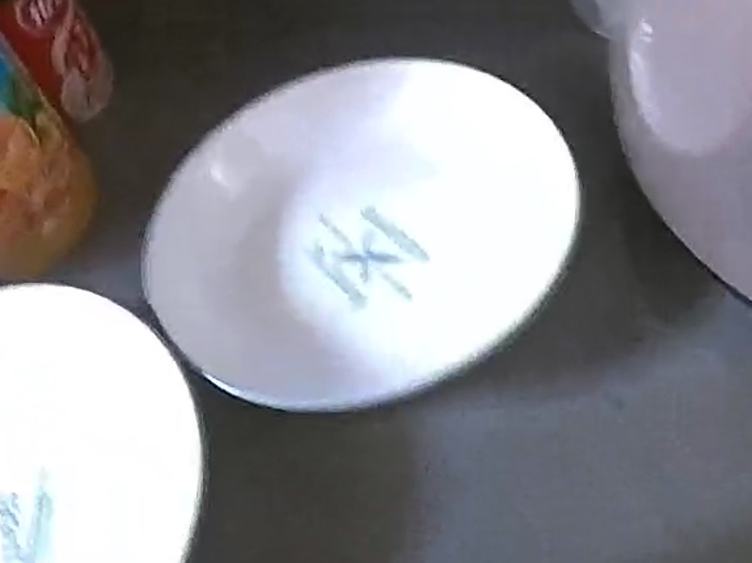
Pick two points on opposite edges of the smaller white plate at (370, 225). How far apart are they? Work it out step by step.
Physical size ≈ 17.6 cm
Edge pixels: (173, 340), (554, 126)
Size in pixels = √((554 - 173)² + (340 - 126)²) = 437 px
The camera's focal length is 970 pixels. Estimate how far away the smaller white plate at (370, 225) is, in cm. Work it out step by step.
Distance from the camera = focal length · physical size / size in pixels = 970 · 17.6 / 437 = 39.1 cm
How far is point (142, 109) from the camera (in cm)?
51.2
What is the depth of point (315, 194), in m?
0.43
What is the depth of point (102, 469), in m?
0.39
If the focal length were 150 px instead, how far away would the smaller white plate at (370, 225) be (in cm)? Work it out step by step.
Distance from the camera = focal length · physical size / size in pixels = 150 · 17.6 / 437 = 6.0 cm
